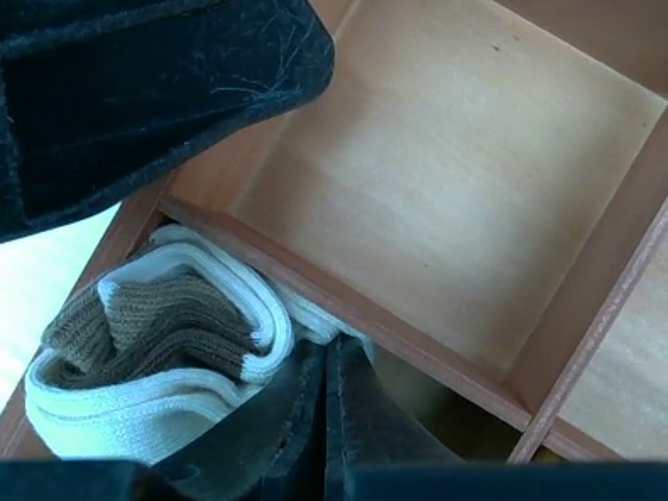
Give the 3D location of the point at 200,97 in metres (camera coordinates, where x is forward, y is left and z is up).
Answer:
(0.110, 0.022, 0.025)

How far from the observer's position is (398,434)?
3.38 inches

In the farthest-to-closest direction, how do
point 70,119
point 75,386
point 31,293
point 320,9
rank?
1. point 31,293
2. point 320,9
3. point 75,386
4. point 70,119

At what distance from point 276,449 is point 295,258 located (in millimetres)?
79

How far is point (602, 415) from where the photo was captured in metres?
0.16

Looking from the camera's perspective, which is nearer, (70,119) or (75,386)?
(70,119)

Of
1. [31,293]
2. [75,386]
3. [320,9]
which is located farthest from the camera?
[31,293]

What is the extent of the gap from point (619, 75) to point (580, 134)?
0.02m

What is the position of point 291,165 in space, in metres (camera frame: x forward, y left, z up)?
(0.172, 0.011, 0.022)

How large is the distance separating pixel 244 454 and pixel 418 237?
0.10m

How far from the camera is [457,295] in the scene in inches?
6.54

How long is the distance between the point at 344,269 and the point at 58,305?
78 mm

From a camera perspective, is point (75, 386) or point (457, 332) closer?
point (75, 386)

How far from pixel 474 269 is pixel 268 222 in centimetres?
5.3

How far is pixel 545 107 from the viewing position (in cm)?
16.5

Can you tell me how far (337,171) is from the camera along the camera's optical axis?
171 mm

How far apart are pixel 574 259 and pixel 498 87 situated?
4.7cm

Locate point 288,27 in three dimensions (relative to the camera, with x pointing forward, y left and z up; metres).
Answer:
(0.122, 0.008, 0.041)

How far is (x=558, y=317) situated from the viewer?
14.7 centimetres

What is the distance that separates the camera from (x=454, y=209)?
167 millimetres

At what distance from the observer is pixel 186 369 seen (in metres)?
0.12

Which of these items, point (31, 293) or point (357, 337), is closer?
point (357, 337)

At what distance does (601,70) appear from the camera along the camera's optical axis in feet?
0.54
